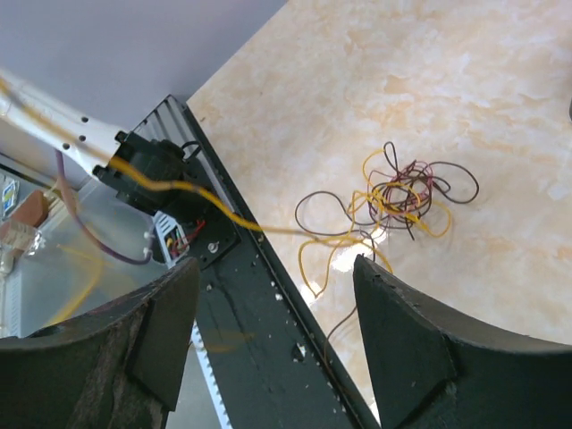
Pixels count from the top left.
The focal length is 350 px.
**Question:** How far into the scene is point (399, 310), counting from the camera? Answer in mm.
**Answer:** 93 millimetres.

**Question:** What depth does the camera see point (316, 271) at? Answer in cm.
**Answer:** 38.7 centimetres.

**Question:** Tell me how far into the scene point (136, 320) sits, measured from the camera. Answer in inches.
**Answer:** 3.3 inches.

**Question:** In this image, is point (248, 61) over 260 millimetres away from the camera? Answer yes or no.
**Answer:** Yes.

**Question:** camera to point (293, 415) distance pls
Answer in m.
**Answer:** 0.333 metres.

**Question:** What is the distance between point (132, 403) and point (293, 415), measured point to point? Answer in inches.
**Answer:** 11.6 inches.

